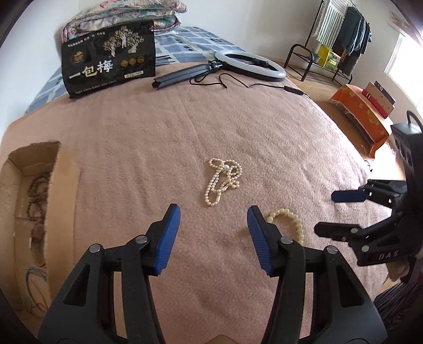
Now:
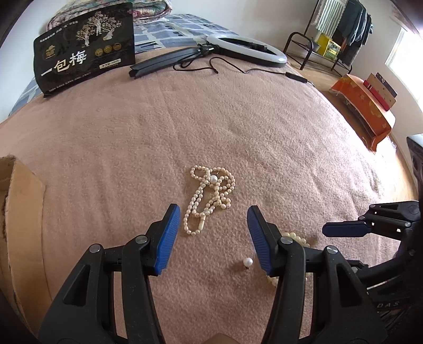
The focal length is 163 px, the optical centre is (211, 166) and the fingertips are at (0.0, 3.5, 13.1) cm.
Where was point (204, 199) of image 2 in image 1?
[219, 181]
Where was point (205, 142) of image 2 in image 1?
[219, 142]
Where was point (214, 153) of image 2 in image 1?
[226, 149]
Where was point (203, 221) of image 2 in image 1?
[219, 196]
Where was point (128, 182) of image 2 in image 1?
[161, 168]
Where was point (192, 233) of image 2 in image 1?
[211, 204]
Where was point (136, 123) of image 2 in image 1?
[163, 125]
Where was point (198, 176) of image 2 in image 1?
[215, 165]
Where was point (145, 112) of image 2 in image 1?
[170, 117]
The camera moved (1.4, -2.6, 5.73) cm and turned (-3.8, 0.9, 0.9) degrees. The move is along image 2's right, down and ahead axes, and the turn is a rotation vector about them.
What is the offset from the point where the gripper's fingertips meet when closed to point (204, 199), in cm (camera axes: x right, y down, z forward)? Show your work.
Same point in image 1: (219, 181)
Lens distortion: small
With the camera's turn undone = (219, 181) rotated by (3.8, -0.9, -0.9) degrees = (217, 170)
Parallax in y = 170 - 199 = -29 px
Pixels from centre = 170 - 166 = 4 px
Depth = (focal length * move down - pixels from centre * move ahead) / parallax = (163 * (-2.6) - 4 * 5.73) / (-29) = (-423.8 - 22.92) / (-29) = -446.72 / (-29) = 15.4 cm
Right of the camera = (x - centre x) * depth / focal length = (204 - 211) * 15.4 / 163 = -0.7 cm
Down from the camera = (y - centre y) * depth / focal length = (199 - 166) * 15.4 / 163 = 3.1 cm
Offset = (right, down, depth) - fingertips = (-0.7, 3.1, 15.4) - (0.0, 3.5, 13.1) = (-0.7, -0.4, 2.3) cm
Would the fingertips close on that exact spot? no
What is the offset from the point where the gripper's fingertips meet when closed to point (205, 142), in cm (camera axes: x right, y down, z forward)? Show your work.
Same point in image 1: (219, 142)
Lens distortion: small
With the camera's turn undone = (219, 142) rotated by (3.8, -0.9, -0.9) degrees = (216, 131)
Parallax in x = 216 - 205 = 11 px
Pixels from centre = 216 - 211 = 5 px
Depth = (focal length * move right - pixels from centre * move ahead) / parallax = (163 * 1.4 - 5 * 5.73) / 11 = (228.2 - 28.65) / 11 = 199.55 / 11 = 18.1 cm
Right of the camera = (x - centre x) * depth / focal length = (205 - 211) * 18.1 / 163 = -0.7 cm
Down from the camera = (y - centre y) * depth / focal length = (142 - 166) * 18.1 / 163 = -2.7 cm
Offset = (right, down, depth) - fingertips = (-0.7, -2.7, 18.1) - (0.0, 3.5, 13.1) = (-0.7, -6.2, 5.0) cm
Would the fingertips close on that exact spot? no
